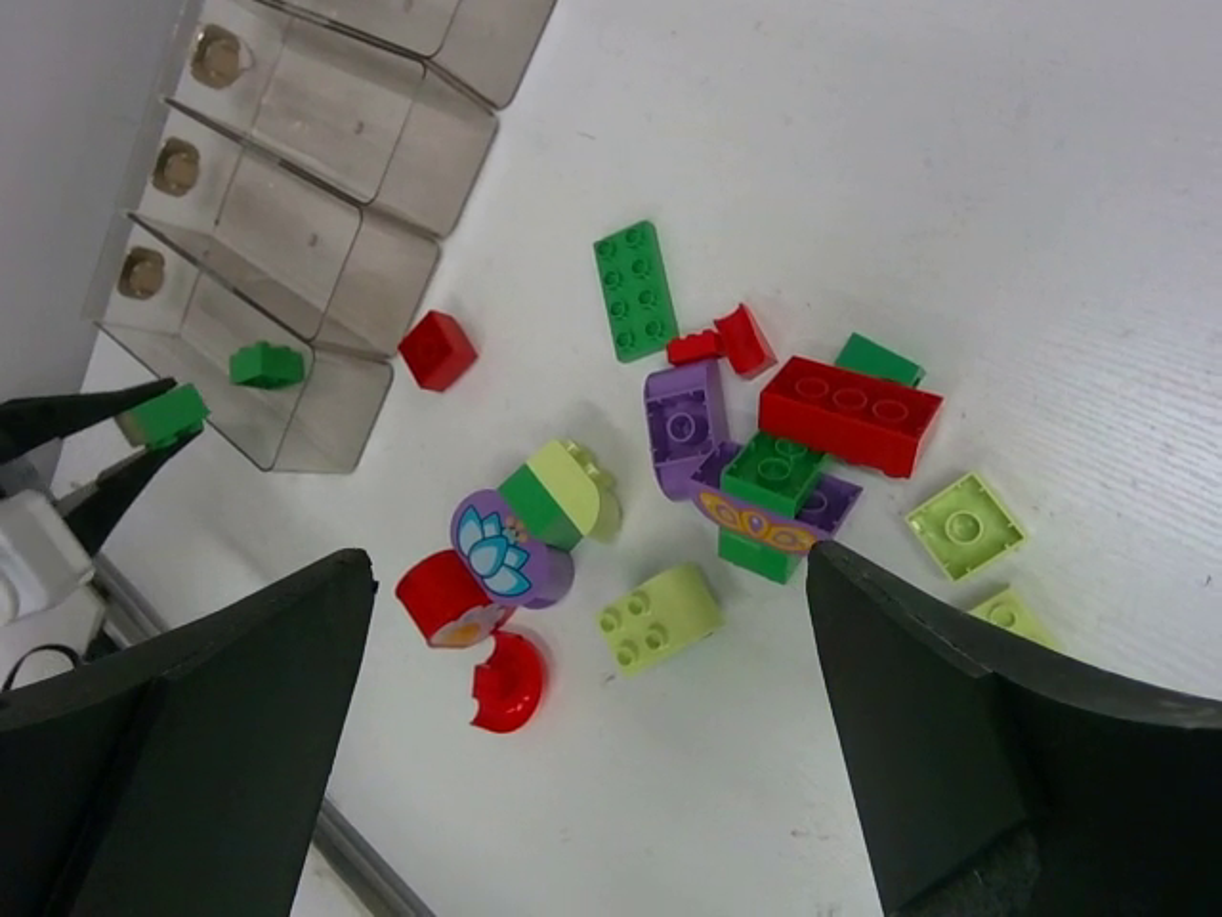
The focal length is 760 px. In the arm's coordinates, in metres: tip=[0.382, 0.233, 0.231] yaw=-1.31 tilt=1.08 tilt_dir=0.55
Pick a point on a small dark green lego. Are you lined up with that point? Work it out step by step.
Small dark green lego: pixel (774, 472)
Going straight down, the gripper lands at: (828, 560)
Gap right in the image: about -0.009 m
Gap up in the image: about 0.033 m
Image right, in the arm's axes = (cos(yaw), sin(yaw)) = (cos(-1.31), sin(-1.31)) = (0.258, -0.966)
Image up, in the arm's axes = (-sin(yaw), cos(yaw)) = (0.966, 0.258)
Move = gap right * image right + gap up * image up = -0.009 * (0.258, -0.966) + 0.033 * (0.966, 0.258) = (0.030, 0.017) m
Goal = tip + move = (0.382, 0.233) + (0.030, 0.017) = (0.412, 0.250) m
Length of the move = sqrt(0.030^2 + 0.017^2) = 0.034 m
Lined up (within 0.02 m)? 0.034 >= 0.02, so no
